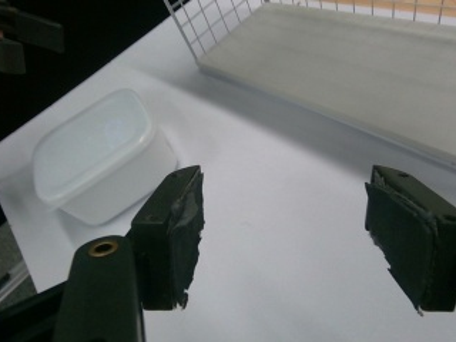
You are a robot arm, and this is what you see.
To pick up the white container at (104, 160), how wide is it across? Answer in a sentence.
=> I'd say 11.5cm.
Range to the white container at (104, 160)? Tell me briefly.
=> Estimated at 27.3cm.
